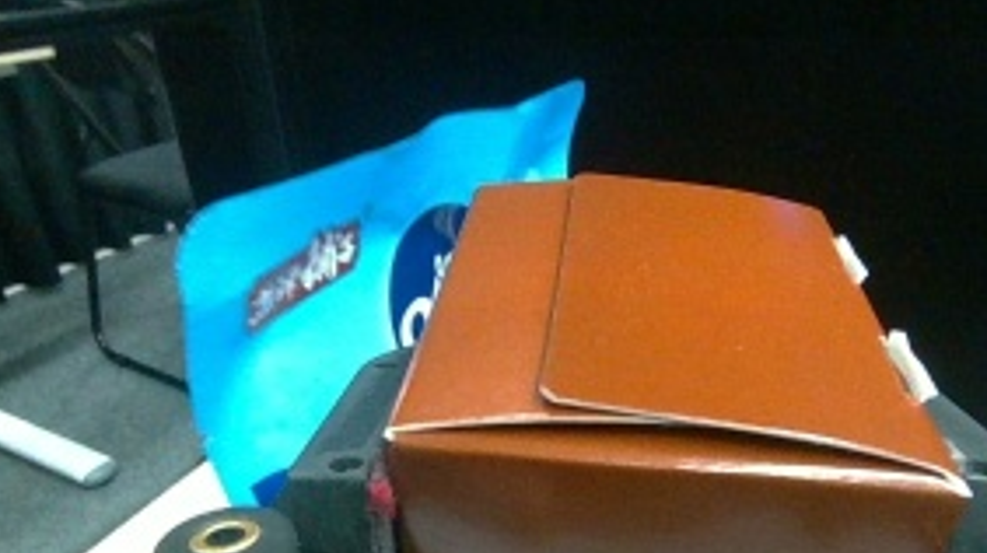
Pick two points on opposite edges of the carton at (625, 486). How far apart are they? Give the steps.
Actual span ≈ 5.3 cm
Endpoints: (397, 486), (964, 486)
Apparent span = 964 − 397 = 567 px
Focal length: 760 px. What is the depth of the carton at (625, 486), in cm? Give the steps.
Distance = focal length × actual span ÷ apparent span = 760 × 5.3 ÷ 567 = 7.1 cm
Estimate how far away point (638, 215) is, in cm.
12.2
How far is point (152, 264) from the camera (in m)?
2.19
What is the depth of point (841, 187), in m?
0.84
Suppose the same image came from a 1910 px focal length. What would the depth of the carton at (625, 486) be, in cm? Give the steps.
Distance = focal length × actual span ÷ apparent span = 1910 × 5.3 ÷ 567 = 17.9 cm
